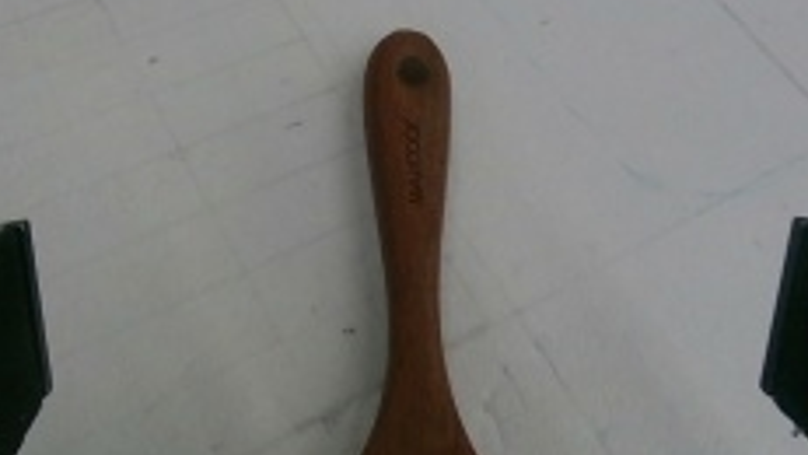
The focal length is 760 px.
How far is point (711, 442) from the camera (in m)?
0.17
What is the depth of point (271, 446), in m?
0.16
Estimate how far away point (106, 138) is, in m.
0.20
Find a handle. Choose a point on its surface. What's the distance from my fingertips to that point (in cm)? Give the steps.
Where the fingertips would meet: pixel (381, 260), depth ≈ 11.2 cm
Handle: pixel (407, 85), depth ≈ 20.0 cm
Forward = object depth − fingertip depth = 20.0 − 11.2 = 8.8 cm
Right of the fingertips ≈ 1.4 cm
Down from the fingertips ≈ -4.1 cm
Straight-line distance = √(forward² + right² + down²) = √(8.8² + 1.4² + (-4.1)²) = 9.8 cm
